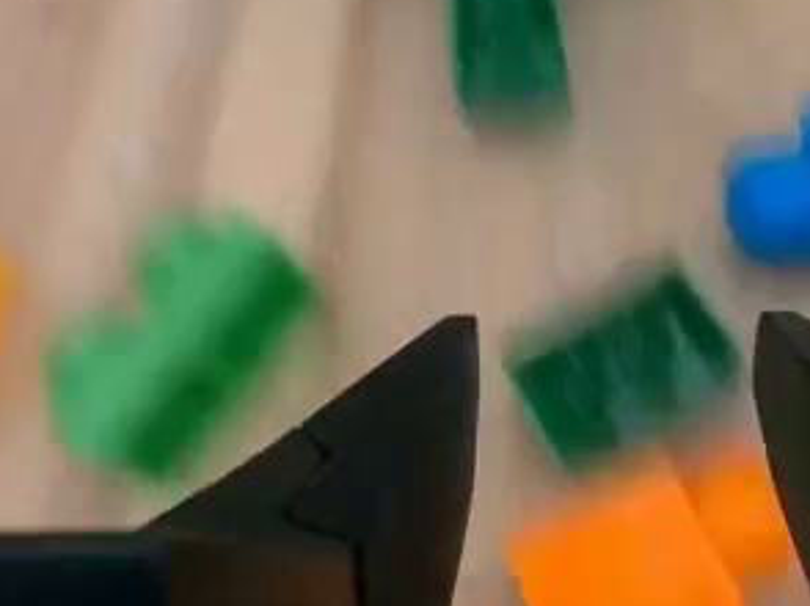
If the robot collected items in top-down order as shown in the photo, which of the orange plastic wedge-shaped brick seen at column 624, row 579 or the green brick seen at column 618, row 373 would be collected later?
the orange plastic wedge-shaped brick
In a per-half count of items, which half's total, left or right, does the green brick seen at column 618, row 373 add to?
right
